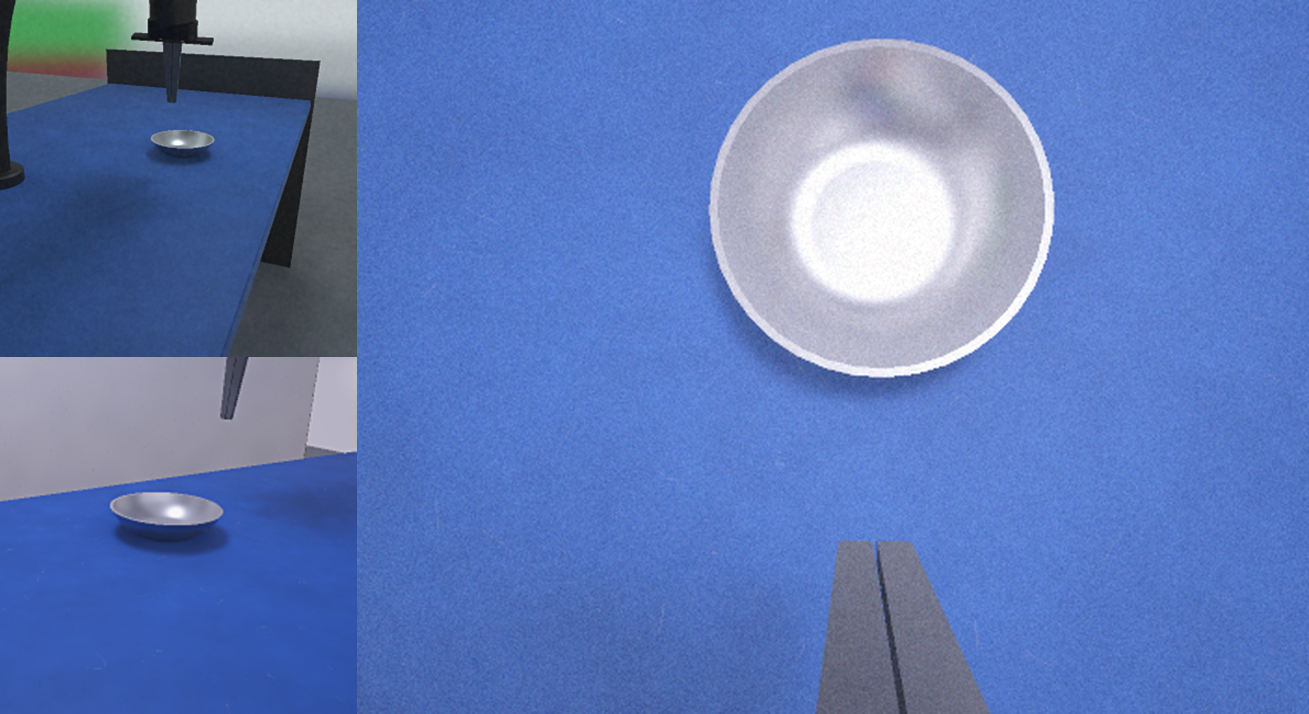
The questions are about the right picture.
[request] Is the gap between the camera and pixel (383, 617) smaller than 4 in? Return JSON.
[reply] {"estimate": false}
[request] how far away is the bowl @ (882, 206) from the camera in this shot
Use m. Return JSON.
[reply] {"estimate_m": 0.247}
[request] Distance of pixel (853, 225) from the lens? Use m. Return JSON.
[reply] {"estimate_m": 0.247}
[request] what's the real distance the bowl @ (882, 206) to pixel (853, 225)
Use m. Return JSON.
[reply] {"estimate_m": 0.014}
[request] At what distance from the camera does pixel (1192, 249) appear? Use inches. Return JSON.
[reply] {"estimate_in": 9.7}
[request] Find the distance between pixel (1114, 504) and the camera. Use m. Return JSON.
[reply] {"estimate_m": 0.242}
